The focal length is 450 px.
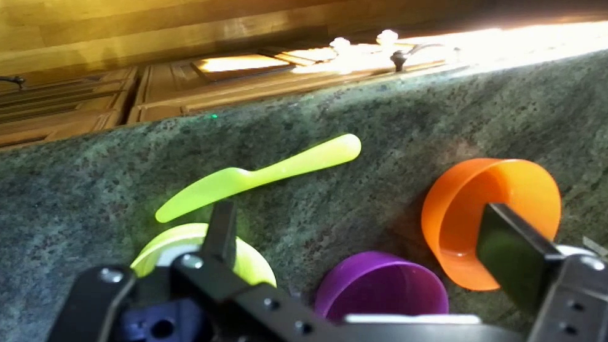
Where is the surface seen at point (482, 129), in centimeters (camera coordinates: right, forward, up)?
(15.8, 41.5, 3.7)

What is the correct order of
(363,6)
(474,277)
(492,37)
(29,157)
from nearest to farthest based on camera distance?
(29,157) → (474,277) → (492,37) → (363,6)

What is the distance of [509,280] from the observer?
144 mm

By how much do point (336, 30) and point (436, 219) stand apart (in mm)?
1022

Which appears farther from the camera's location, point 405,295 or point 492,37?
point 492,37

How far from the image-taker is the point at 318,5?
1261 millimetres

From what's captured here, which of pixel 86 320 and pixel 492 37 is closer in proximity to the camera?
pixel 86 320

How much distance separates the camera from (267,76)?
592 mm

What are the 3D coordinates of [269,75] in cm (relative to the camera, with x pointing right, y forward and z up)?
(-4.7, 60.5, 12.9)

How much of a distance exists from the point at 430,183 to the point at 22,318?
0.36 meters

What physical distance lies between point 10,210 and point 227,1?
99.0 cm

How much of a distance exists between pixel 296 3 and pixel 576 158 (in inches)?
37.14

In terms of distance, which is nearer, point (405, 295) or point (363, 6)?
point (405, 295)

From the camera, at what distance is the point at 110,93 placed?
642 millimetres

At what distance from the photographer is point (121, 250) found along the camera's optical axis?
34.6 centimetres

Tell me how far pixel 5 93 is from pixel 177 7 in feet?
1.56

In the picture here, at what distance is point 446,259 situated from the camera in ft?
1.36

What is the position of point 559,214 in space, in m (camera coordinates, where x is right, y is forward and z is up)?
(0.218, 0.405, -0.038)

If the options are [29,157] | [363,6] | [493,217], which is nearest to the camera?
[493,217]

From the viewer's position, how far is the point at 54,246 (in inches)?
12.97

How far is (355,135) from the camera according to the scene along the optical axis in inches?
14.90

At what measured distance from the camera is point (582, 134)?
45.1cm
